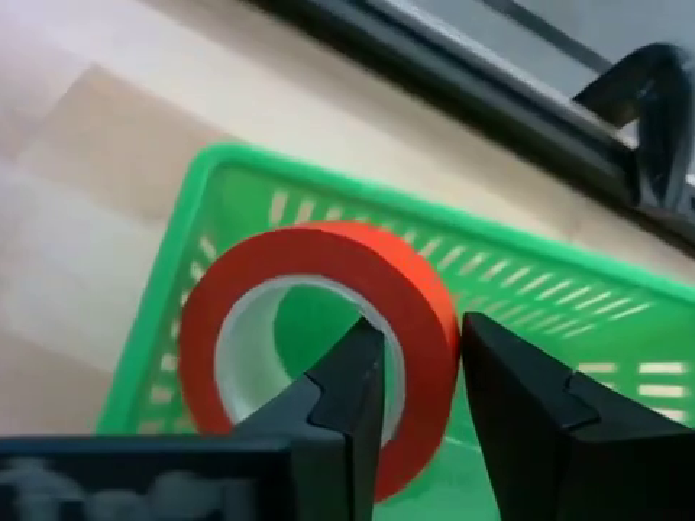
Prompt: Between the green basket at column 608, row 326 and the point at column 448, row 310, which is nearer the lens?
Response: The point at column 448, row 310 is nearer the lens.

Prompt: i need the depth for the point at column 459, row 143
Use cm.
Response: About 19.1 centimetres.

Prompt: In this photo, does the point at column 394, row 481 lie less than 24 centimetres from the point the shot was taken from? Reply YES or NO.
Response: YES.

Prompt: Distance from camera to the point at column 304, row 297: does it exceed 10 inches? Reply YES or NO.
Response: NO.

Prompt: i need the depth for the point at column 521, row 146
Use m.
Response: Roughly 0.192 metres from the viewpoint.

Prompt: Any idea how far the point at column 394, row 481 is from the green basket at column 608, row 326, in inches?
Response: Straight line: 3.8 inches.

